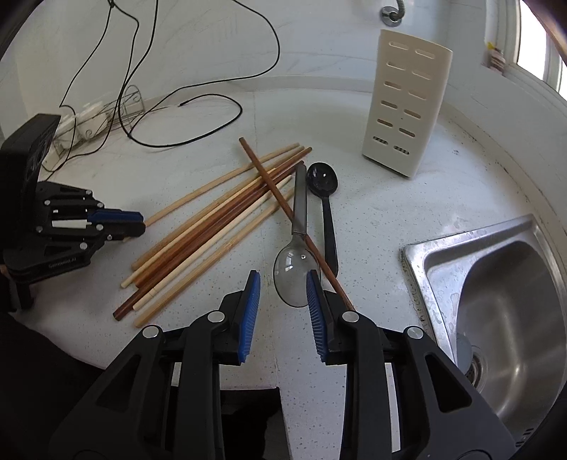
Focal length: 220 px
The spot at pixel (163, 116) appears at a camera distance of 40 cm.
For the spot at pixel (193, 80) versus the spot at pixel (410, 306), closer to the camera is the spot at pixel (410, 306).
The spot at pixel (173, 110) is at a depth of 42 cm.
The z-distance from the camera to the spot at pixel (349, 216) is 20 cm.
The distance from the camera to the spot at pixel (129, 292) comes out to 15 cm.
